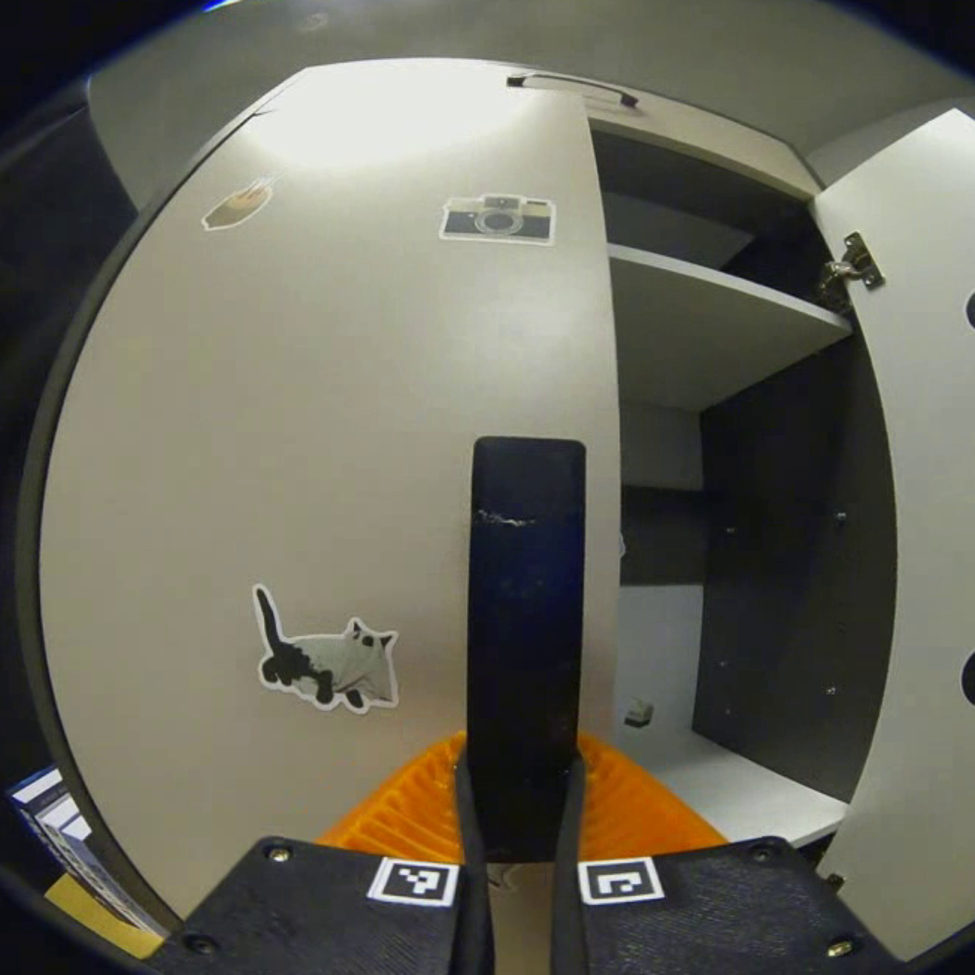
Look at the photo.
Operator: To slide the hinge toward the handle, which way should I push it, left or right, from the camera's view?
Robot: Left
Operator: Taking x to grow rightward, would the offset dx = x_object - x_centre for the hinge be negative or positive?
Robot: Positive
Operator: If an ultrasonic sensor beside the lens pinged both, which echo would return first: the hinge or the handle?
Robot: The handle
